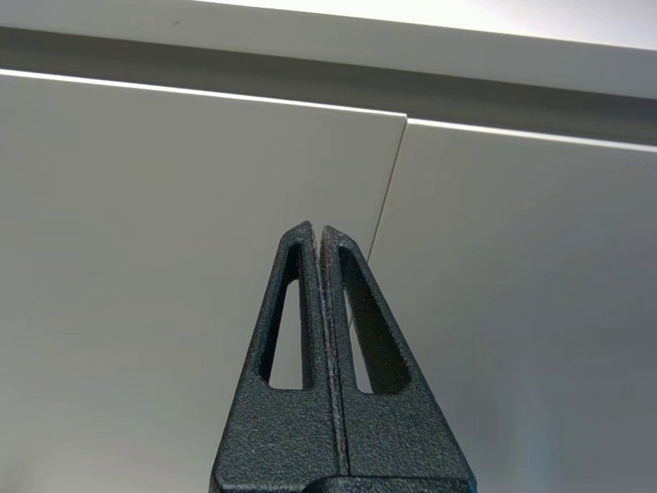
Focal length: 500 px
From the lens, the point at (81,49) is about 25.5 centimeters away.
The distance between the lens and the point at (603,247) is 29.2 centimeters.
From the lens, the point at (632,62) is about 24.4 centimeters away.
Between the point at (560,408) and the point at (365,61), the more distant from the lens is the point at (560,408).
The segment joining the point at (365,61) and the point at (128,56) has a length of 12.5 centimeters.
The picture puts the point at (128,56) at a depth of 25.5 centimeters.
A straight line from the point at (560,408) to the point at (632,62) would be 28.1 centimeters long.
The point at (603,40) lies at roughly 24.3 centimeters from the camera.
